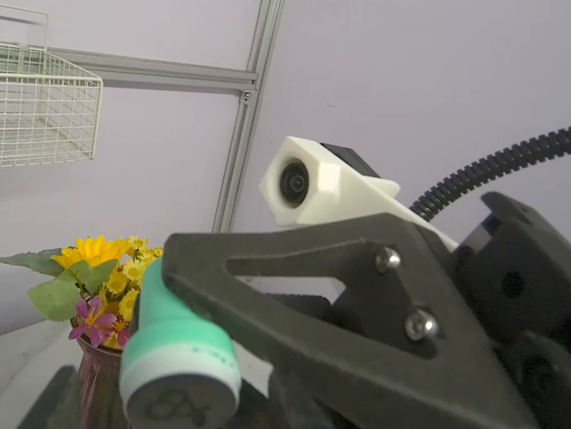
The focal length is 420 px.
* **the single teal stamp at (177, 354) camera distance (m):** 0.087
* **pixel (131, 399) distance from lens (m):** 0.088
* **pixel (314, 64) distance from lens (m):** 0.757
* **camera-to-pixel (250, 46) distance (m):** 0.793
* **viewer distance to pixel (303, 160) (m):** 0.196
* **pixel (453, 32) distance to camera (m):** 0.637
